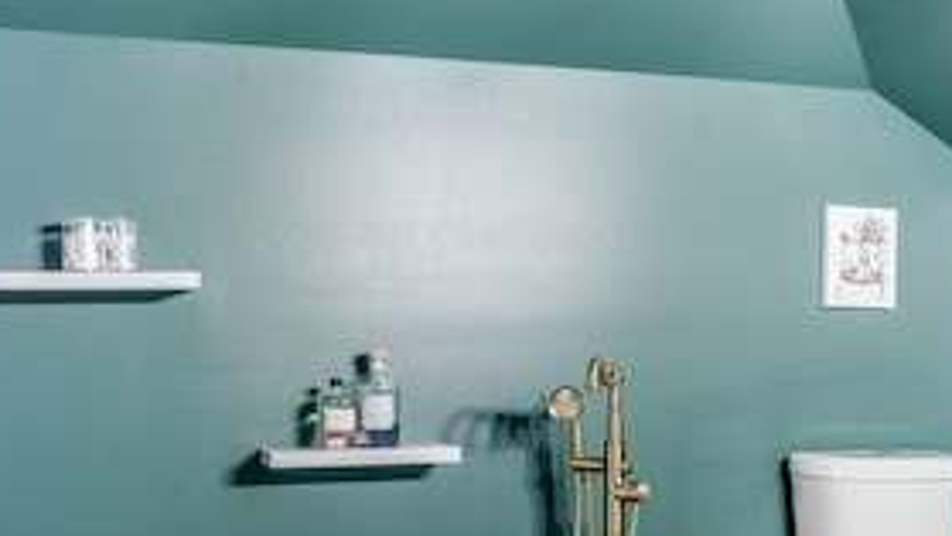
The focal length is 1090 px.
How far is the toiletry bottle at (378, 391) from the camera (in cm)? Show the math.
Edge pixels: (377, 348), (380, 447)
Actual size ≈ 21.8 cm
Apparent size = √((380 - 377)² + (447 - 348)²) = 99 px
Distance from the camera = focal length · actual size / apparent size = 1090 · 21.8 / 99 = 240.0 cm
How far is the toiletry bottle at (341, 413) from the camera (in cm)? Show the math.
Edge pixels: (336, 377), (339, 448)
Actual size ≈ 15.6 cm
Apparent size = √((339 - 336)² + (448 - 377)²) = 71 px
Distance from the camera = focal length · actual size / apparent size = 1090 · 15.6 / 71 = 239.5 cm
